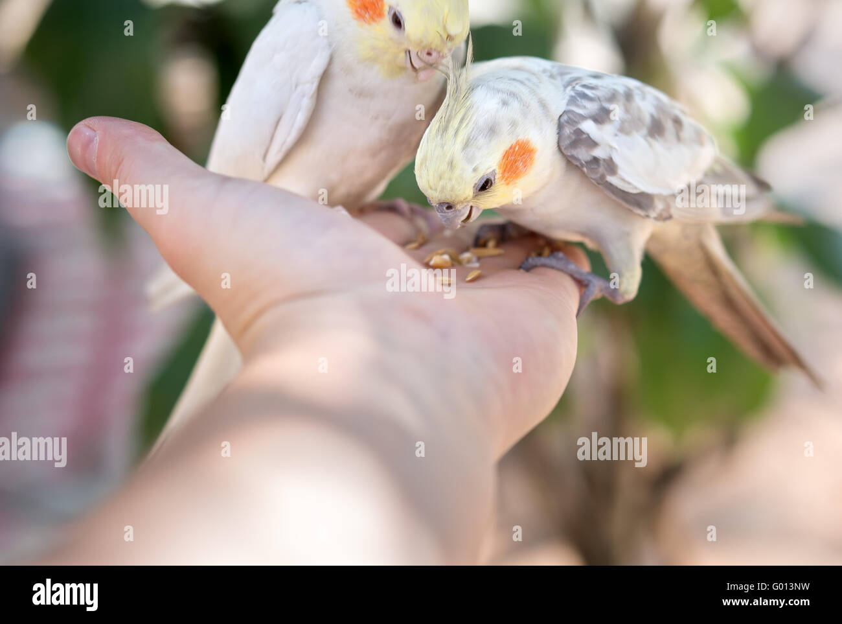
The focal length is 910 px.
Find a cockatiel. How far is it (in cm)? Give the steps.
Location: (600, 183)
Edge pixels: (449, 95), (816, 378)
Apparent size = sqrt((816 - 449)^2 + (378 - 95)^2) = 463 px
Actual size: about 18.0 cm
Distance = focal length * actual size / apparent size = 910 * 18.0 / 463 = 35.4 cm
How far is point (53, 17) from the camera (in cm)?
47.8
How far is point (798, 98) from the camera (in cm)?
50.6
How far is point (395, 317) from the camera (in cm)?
26.8
